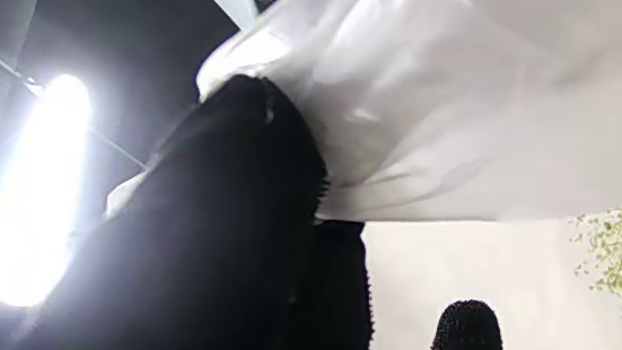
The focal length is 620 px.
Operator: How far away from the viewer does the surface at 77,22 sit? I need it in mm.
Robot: The surface at 77,22 sits about 3239 millimetres away.
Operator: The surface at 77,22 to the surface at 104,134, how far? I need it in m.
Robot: 0.545 metres or so.
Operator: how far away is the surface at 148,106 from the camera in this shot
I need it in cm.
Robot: 335.4 centimetres or so.
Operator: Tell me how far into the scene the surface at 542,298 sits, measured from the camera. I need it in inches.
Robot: The surface at 542,298 sits about 28.3 inches away.
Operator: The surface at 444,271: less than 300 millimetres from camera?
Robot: no
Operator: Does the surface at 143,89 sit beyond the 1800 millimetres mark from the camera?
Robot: yes
